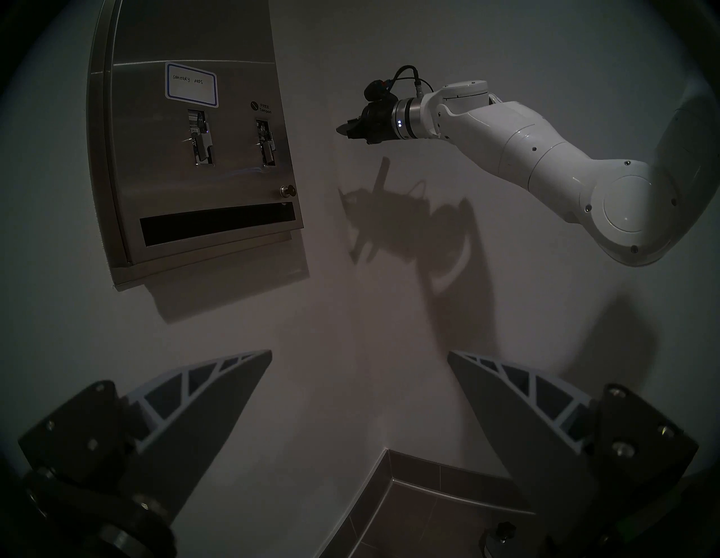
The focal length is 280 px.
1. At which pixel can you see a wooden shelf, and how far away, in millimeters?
No wooden shelf in view.
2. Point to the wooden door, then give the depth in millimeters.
Not in this picture.
